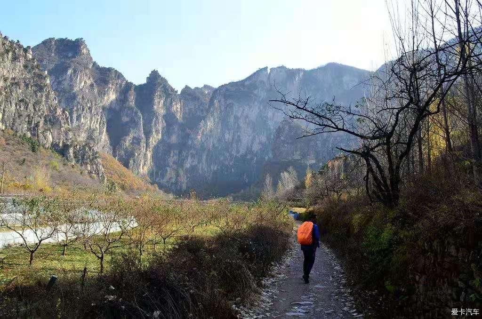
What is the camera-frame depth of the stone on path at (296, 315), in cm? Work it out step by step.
Edges: (285, 315), (305, 315)
Real size across the view ≈ 40.6 cm
Size in the image = 305 - 285 = 20 px
Focal length ≈ 320 px
Depth = focal length · real size / size in the image = 320 · 40.6 / 20 = 649.6 cm
